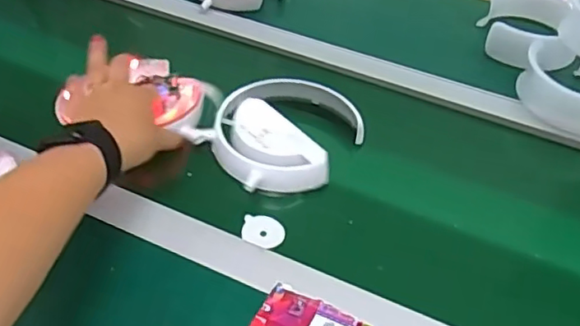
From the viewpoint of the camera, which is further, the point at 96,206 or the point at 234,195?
the point at 234,195

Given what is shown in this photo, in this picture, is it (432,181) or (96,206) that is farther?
(432,181)

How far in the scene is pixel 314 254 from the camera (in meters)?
0.542

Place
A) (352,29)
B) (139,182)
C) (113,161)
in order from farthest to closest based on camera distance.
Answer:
(352,29) → (139,182) → (113,161)

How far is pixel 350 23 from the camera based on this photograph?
105.7 cm

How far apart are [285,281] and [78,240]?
0.599 feet

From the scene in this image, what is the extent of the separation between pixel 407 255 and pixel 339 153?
159 mm

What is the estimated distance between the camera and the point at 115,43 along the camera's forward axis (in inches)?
38.32

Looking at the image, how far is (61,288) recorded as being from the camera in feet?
1.636

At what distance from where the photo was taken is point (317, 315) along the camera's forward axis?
481 millimetres

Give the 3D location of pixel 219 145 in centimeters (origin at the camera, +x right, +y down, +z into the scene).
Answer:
(-7.4, -1.8, 61.0)

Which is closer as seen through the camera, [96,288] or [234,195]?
[96,288]

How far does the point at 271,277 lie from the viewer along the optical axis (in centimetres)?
50.8

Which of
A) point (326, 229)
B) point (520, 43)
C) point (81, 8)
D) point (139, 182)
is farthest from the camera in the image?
point (81, 8)

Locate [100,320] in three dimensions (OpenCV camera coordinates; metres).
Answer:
(-0.152, 0.127, 0.479)

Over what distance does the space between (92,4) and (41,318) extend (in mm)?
606

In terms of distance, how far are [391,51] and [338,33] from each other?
0.104 meters

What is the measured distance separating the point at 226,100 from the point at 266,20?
10.04 inches

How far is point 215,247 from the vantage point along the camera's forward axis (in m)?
0.527

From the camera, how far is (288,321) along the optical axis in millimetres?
477

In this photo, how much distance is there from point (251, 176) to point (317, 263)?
0.356ft

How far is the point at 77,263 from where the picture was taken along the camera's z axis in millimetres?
506

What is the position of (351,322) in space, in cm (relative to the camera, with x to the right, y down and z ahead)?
(5.0, 12.8, 47.7)
